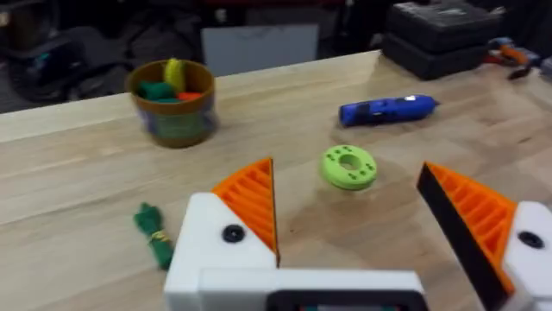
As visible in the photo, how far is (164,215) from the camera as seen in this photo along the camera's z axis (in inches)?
17.46

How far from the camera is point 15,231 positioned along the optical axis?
413mm

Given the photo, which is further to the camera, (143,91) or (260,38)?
(260,38)

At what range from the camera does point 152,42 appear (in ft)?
8.718

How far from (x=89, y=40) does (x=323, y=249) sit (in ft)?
5.787

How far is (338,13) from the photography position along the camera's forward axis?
272.9cm

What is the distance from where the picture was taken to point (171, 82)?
1.794 ft

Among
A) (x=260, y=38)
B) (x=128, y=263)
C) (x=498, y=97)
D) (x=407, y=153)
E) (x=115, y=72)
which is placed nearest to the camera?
(x=128, y=263)

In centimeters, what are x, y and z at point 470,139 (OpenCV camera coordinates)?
(38.4, -3.7, 61.2)

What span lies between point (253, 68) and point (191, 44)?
3.854 ft

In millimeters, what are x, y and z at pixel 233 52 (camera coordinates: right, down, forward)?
(-209, -552, 1633)

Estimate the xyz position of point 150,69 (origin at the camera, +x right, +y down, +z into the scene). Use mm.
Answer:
(-213, -154, 543)

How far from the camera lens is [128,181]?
48.2 cm

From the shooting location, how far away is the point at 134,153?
20.72 inches

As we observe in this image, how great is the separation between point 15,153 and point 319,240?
50.3 centimetres

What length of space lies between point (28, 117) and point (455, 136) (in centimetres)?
80.8

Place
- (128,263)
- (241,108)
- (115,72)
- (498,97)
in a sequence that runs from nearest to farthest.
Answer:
(128,263)
(241,108)
(498,97)
(115,72)

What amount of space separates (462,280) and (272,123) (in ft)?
1.282

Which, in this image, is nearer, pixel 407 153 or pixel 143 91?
pixel 143 91

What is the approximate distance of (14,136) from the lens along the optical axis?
536 millimetres

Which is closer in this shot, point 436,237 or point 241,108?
point 436,237

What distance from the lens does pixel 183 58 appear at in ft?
8.196

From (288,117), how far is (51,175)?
0.410 meters
